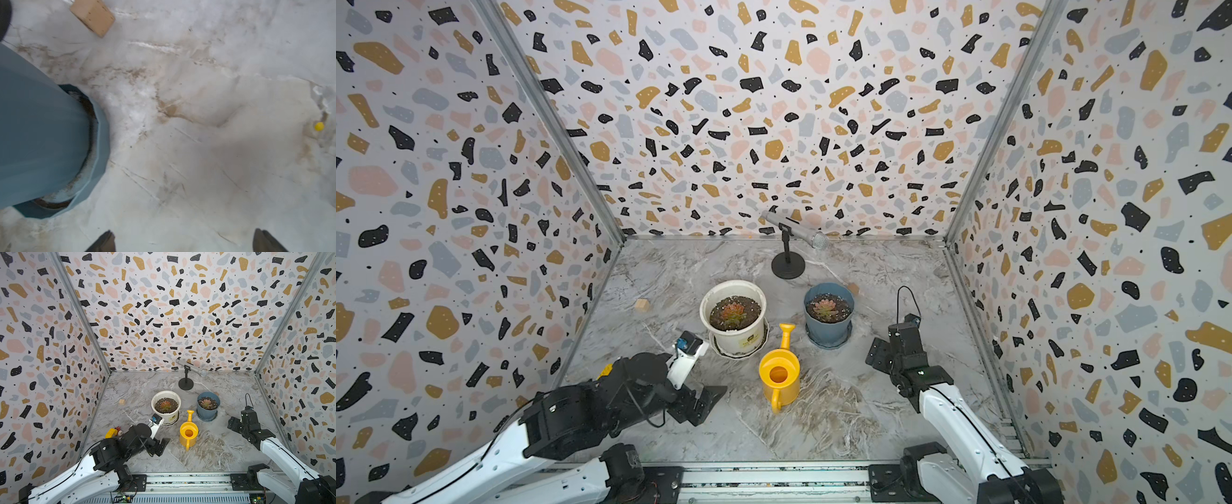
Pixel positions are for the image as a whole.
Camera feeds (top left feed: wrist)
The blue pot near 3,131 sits 12.5 centimeters from the gripper's fingertips.
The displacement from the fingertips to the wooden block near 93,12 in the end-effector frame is 10.6 centimeters to the left, 11.5 centimeters up and 17.3 centimeters forward.
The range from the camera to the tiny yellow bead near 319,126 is 14.5 centimeters.
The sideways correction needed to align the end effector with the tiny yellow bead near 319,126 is 10.6 centimeters to the right.
